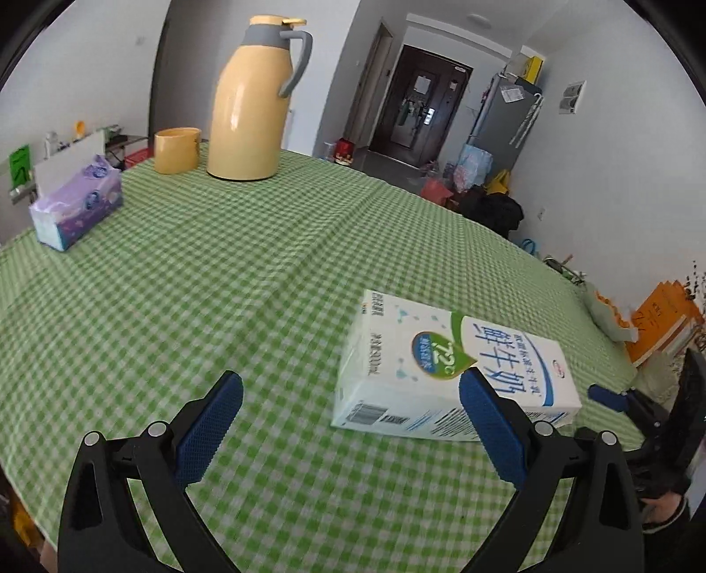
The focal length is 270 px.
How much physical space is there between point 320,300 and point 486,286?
0.864ft

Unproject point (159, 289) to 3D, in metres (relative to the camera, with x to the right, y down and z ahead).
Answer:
(-0.180, -0.006, 0.211)

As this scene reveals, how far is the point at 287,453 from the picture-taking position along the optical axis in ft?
0.49

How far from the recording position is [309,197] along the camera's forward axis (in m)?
0.43

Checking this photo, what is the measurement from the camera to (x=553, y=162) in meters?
1.45

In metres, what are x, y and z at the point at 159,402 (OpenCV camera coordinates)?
(-0.132, 0.074, 0.144)

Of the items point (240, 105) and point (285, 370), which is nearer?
point (285, 370)

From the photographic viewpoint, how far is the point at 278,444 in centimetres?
15.4

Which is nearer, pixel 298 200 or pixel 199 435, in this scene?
pixel 199 435

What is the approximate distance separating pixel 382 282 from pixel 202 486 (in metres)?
0.27

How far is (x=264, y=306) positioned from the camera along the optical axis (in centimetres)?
23.2

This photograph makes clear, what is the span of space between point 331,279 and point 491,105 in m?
3.03

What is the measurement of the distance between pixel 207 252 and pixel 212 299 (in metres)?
0.07

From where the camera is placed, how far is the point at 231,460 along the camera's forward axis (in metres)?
0.14

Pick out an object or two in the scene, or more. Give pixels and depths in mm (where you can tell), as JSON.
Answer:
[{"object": "purple tissue box", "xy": [77, 207]}, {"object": "cloth", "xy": [221, 287], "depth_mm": 237}, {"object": "yellow cup", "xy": [177, 150], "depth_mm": 369}, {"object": "tall yellow jug", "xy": [252, 102], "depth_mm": 330}]

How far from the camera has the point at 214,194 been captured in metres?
0.36

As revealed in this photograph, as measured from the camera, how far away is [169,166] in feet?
1.25
